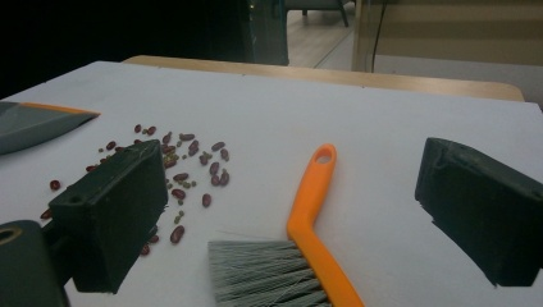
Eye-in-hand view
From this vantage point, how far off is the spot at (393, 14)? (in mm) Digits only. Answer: 1292
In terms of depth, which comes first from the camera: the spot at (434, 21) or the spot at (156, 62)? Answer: spot at (156, 62)
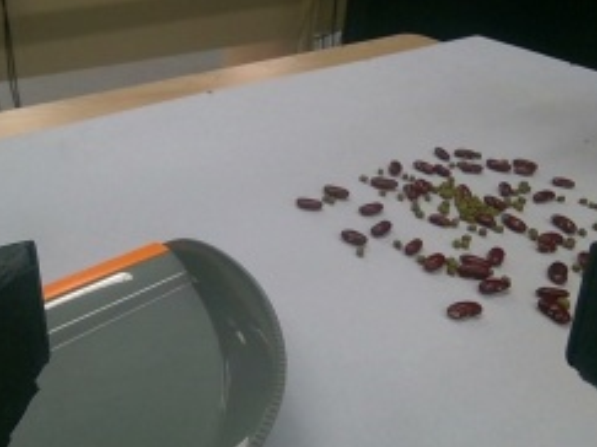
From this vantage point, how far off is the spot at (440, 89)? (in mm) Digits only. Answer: 532
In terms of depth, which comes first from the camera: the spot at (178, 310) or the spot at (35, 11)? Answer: spot at (178, 310)
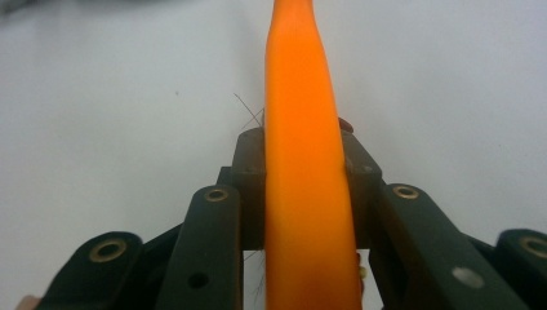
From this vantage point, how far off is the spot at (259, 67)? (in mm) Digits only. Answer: 197
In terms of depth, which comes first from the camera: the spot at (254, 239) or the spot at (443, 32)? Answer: spot at (254, 239)
